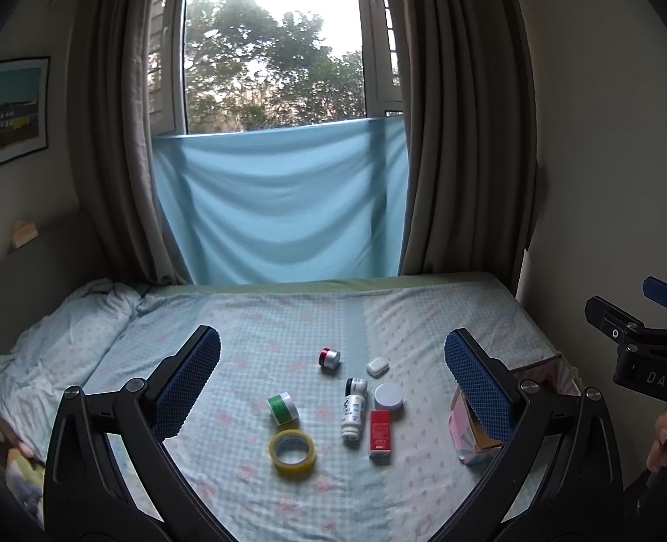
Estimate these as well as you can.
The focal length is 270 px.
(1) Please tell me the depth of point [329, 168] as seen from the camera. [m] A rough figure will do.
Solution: It's roughly 1.08 m from the lens.
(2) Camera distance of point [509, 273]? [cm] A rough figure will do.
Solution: About 101 cm from the camera.
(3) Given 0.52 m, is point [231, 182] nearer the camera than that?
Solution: no
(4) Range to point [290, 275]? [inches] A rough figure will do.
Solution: Close to 52 in.
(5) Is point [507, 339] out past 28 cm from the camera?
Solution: yes
